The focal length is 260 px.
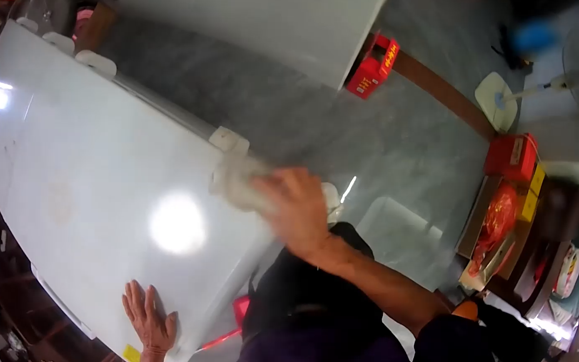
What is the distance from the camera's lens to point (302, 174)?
0.372 meters

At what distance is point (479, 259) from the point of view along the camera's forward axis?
41.89 inches

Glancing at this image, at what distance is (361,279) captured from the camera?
0.342 metres

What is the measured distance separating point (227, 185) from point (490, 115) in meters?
1.628

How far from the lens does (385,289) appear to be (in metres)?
0.335

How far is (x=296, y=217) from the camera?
0.350m

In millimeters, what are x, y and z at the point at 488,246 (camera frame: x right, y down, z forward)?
(1098, 339, 1054)

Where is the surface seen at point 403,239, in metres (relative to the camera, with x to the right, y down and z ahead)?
(0.688, 0.339, 1.402)

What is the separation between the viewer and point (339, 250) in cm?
35.9

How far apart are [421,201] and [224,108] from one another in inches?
47.64

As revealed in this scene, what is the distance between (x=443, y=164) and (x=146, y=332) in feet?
5.025

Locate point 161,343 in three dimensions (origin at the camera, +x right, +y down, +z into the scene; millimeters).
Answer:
(-262, 339, 406)

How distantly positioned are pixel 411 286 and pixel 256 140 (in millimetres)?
1020

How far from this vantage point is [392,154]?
1.293m

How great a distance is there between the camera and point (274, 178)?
0.369 meters

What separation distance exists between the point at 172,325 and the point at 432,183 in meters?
1.424

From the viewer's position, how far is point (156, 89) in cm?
126.2
